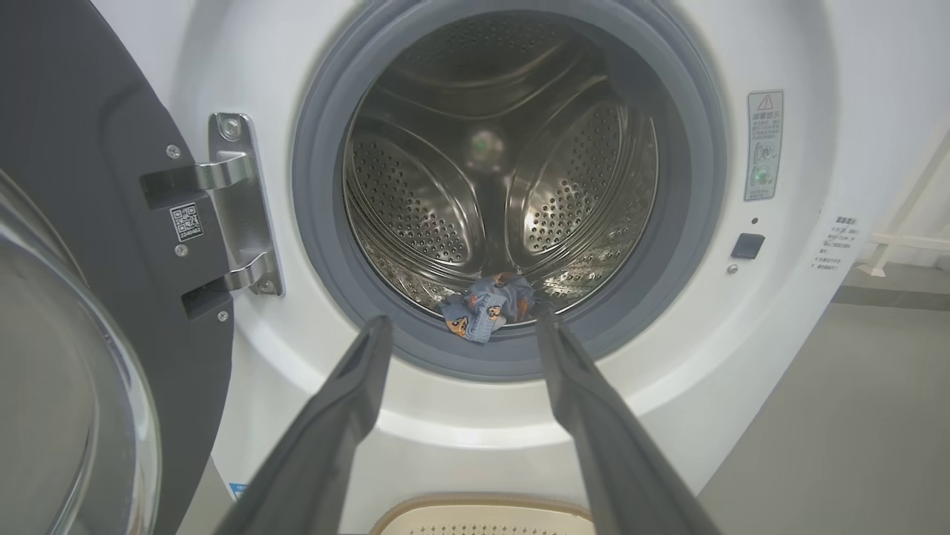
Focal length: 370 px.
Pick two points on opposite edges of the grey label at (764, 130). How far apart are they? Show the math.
Physical size ≈ 8.1 cm
Opposite edges: (762, 198), (766, 91)
Apparent size = √((766 − 762)² + (198 − 91)²) = 107 px
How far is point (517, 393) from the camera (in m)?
0.370
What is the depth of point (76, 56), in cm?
14.0
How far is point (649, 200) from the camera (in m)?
0.332
